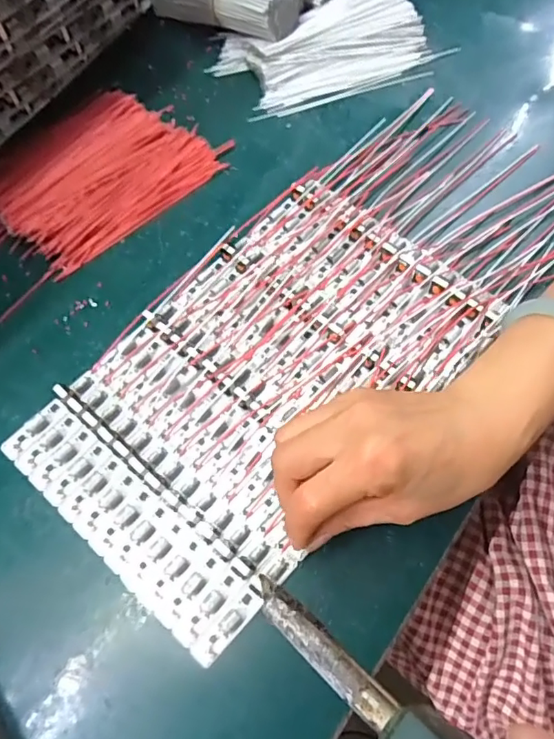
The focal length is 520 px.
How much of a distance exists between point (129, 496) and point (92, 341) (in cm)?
11.7

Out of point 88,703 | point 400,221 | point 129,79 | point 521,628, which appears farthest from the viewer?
point 129,79

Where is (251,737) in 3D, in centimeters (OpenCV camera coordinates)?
(-1.2, 19.4, 26.1)

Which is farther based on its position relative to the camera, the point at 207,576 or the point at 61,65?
the point at 61,65

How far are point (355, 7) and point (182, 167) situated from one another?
0.22 metres

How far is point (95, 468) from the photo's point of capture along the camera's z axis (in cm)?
33.6

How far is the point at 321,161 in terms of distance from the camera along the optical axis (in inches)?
17.42

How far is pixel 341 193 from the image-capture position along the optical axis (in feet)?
1.33

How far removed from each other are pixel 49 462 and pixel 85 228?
7.08 inches

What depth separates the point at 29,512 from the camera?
0.33 m

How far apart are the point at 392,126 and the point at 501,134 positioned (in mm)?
90

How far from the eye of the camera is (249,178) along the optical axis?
17.16 inches

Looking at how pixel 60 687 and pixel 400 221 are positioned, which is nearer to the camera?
pixel 60 687

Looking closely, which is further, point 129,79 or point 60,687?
point 129,79

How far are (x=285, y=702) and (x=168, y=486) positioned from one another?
14.1 cm

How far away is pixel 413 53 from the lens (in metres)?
0.48

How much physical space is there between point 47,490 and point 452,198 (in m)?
0.36

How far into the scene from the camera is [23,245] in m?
0.41

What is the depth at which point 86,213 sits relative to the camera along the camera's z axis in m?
0.42

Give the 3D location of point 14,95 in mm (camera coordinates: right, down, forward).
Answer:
(-207, -217, 467)

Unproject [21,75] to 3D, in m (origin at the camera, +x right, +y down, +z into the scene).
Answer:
(-0.200, -0.232, 0.465)

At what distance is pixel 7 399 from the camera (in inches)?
14.49

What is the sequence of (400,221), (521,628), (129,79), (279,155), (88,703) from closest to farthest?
(88,703)
(521,628)
(400,221)
(279,155)
(129,79)
